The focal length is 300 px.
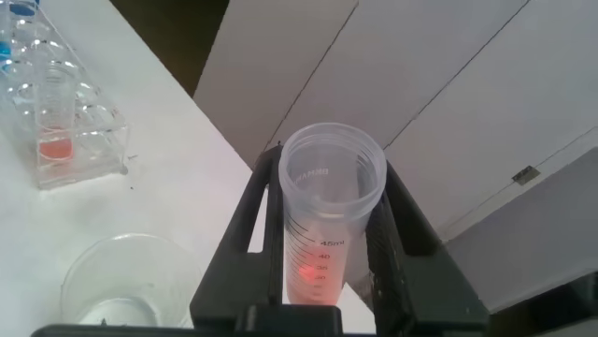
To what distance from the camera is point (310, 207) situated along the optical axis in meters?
0.094

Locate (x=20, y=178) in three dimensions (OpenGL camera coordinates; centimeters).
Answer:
(-27.3, -0.7, -29.6)

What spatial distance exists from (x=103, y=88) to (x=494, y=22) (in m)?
0.965

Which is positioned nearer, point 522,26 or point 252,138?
point 522,26

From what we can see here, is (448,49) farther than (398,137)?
No

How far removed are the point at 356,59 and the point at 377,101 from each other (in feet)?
0.528

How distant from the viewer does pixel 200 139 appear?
1.509ft

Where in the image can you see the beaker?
(119, 283)

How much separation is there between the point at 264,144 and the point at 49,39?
105.2 cm

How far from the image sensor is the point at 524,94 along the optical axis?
705 millimetres

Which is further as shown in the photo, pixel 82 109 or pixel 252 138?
pixel 252 138

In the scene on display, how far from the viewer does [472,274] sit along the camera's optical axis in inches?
36.07

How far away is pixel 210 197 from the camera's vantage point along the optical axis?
395 millimetres

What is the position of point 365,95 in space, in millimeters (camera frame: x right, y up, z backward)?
(244, 271, -1072)

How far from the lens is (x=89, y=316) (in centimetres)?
24.9

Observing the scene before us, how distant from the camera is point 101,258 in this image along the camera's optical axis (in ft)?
0.654

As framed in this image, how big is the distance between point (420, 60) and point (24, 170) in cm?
98.6

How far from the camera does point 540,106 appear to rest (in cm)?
66.0
